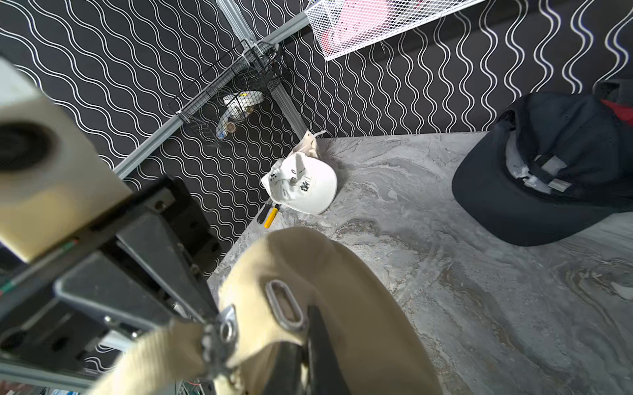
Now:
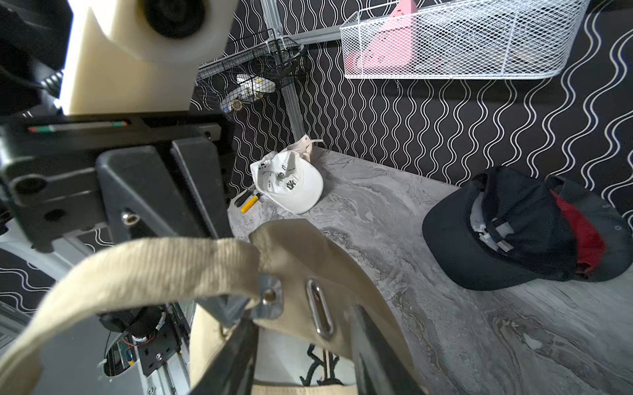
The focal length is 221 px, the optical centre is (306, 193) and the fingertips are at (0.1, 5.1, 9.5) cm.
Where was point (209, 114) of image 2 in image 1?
[153, 184]
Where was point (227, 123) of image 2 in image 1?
[174, 184]
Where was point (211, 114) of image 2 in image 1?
[156, 183]
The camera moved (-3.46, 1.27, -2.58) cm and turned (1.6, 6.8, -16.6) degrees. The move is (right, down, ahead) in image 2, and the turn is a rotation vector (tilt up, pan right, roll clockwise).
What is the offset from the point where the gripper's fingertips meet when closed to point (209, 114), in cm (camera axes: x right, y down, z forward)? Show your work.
Match in image 1: (153, 184)
Lens distortion: small
Corrected for the turn = (153, 184) rotated by (-1.6, -6.8, 16.6) degrees = (121, 138)
Disparity in x = 121 - 209 = -88 px
Pixels from centre = 121 - 306 = -185 px
Depth = (focal length × move right - pixels from centre × move ahead) / disparity = (221 × (-3.46) - (-185) × (-2.58)) / (-88) = (-764.66 - 477.3) / (-88) = -1241.96 / (-88) = 14.1 cm
Right of the camera ≈ -6.2 cm
Down from the camera ≈ -4.7 cm
From the fingertips = (right, down, depth) - fingertips = (-6.2, -4.7, 14.1) - (0.1, 5.1, 9.5) = (-6.3, -9.8, 4.6) cm
Would closing now pinch that exact spot? no
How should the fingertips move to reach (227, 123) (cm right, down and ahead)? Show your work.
Match in image 1: (174, 184)
Lens distortion: small
Corrected for the turn = (174, 184) rotated by (-1.6, -6.8, 16.6) degrees = (145, 145)
Disparity in x = 145 - 227 = -82 px
Pixels from centre = 145 - 306 = -161 px
Depth = (focal length × move right - pixels from centre × move ahead) / disparity = (221 × (-3.46) - (-161) × (-2.58)) / (-82) = (-764.66 - 415.38) / (-82) = -1180.04 / (-82) = 14.4 cm
Right of the camera ≈ -5.2 cm
Down from the camera ≈ -4.2 cm
From the fingertips = (right, down, depth) - fingertips = (-5.2, -4.2, 14.4) - (0.1, 5.1, 9.5) = (-5.3, -9.3, 4.9) cm
Would closing now pinch that exact spot? no
